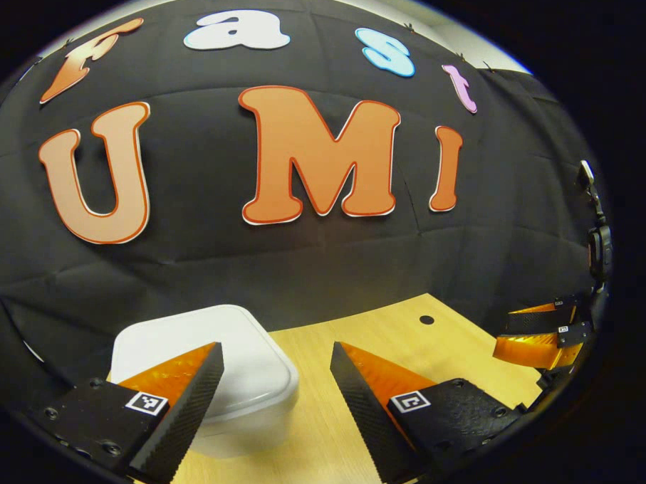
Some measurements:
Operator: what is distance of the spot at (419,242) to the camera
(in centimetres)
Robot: Roughly 67.8 centimetres.
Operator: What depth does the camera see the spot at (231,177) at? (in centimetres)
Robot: Roughly 37.9 centimetres.
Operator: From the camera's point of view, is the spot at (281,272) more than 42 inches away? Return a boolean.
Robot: False
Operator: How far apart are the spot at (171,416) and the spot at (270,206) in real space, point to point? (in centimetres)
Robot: Roughly 41.7 centimetres.
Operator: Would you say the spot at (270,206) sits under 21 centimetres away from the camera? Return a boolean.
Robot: False
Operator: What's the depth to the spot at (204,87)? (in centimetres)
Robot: Roughly 28.6 centimetres.
